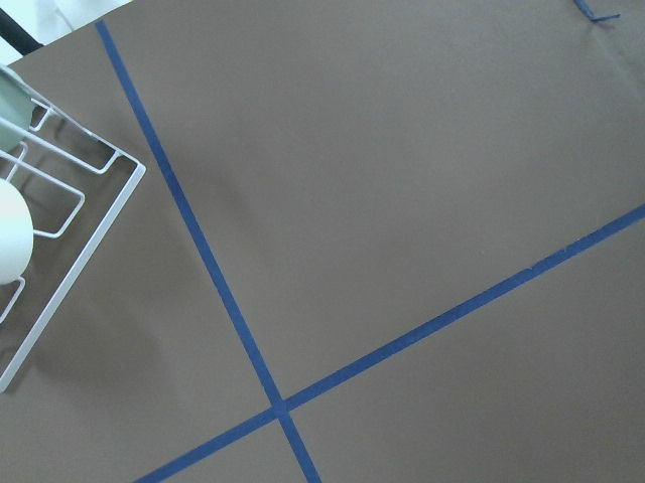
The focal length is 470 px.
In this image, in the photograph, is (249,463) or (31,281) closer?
(249,463)

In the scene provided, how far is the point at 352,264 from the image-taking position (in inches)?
15.44

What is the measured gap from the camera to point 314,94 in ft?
1.38

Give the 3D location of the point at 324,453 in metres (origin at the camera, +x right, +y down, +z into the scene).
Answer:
(0.001, 0.164, 0.368)

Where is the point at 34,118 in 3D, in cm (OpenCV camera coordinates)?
(-26.6, -11.7, 43.1)

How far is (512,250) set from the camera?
38.7cm

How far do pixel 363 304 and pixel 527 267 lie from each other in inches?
5.43

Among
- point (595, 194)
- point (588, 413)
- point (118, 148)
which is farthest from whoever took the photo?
point (118, 148)

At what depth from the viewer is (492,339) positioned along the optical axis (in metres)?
0.38

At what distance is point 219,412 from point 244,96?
0.27 metres

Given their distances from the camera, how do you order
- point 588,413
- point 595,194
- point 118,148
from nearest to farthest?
point 588,413, point 595,194, point 118,148

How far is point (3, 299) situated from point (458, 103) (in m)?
0.43

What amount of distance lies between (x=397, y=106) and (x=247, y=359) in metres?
0.25

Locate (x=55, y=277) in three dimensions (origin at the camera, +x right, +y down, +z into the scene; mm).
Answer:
(-229, 28, 402)

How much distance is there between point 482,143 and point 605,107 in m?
0.11

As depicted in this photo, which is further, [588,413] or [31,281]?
[31,281]

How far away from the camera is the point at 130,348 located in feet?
1.28

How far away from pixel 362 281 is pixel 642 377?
231 mm

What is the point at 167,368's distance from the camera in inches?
15.18

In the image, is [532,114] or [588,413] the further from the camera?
[532,114]

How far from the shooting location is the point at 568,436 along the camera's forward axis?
36.0 centimetres

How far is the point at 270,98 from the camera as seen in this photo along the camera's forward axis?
0.42m

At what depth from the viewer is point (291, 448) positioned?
14.55 inches
